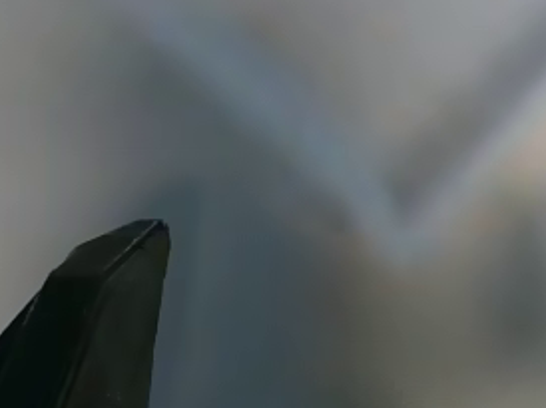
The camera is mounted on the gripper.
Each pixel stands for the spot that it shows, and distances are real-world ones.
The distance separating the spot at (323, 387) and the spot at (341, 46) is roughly 8cm.
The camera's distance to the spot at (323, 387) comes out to 16cm.
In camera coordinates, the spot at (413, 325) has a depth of 16cm.
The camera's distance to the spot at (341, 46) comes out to 19cm.
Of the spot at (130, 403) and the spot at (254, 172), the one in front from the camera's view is the spot at (130, 403).
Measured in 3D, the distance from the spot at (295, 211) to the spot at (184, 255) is 3cm.
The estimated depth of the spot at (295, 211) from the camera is 17cm.
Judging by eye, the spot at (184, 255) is 17cm from the camera.
